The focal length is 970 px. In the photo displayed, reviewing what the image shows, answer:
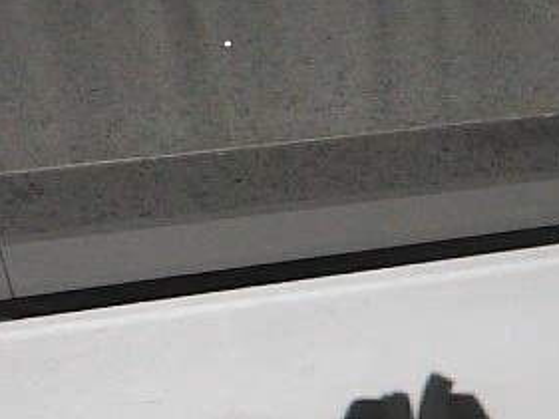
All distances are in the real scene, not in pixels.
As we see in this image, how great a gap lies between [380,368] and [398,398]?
1.327ft

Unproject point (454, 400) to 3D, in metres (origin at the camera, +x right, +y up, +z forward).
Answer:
(0.021, -0.023, 0.117)

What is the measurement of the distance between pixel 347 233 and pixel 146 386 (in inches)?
5.89

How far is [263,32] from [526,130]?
22.1 cm

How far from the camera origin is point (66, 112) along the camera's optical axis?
0.598 metres

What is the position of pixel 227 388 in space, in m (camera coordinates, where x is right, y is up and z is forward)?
(-0.027, -0.094, 0.519)

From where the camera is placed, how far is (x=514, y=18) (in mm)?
683

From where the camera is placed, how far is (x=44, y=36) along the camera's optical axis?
712 millimetres

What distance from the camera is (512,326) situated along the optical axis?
1.767 feet

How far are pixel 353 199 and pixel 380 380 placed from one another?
0.382 ft

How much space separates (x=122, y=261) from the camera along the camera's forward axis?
58.4cm

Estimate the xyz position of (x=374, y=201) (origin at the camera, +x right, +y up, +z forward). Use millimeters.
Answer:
(57, 5, 580)

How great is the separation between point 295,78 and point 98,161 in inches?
5.64

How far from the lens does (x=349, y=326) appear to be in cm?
55.4

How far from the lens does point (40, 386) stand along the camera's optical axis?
53.6 cm

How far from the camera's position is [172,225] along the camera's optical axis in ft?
1.883

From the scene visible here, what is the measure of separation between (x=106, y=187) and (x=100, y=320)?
83 mm

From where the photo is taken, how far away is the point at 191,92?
24.04 inches
